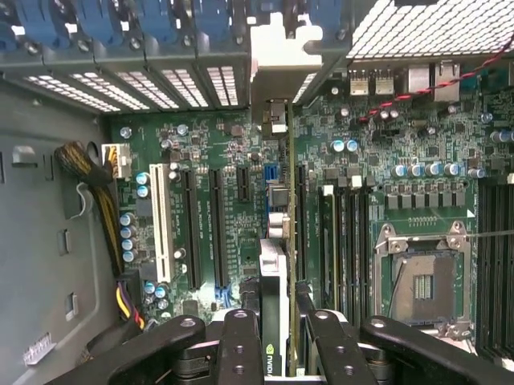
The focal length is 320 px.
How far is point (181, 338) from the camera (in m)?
0.092
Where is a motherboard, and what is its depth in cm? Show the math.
Location: (389, 180)
Endpoints: (121, 218), (480, 208)
Apparent span = sqrt((480 - 121)^2 + (218 - 208)^2) = 359 px
True span ≈ 27.1 cm
Distance from the camera = focal length * true span / apparent span = 320 * 27.1 / 359 = 24.2 cm
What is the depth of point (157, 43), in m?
0.122
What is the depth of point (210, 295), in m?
0.242
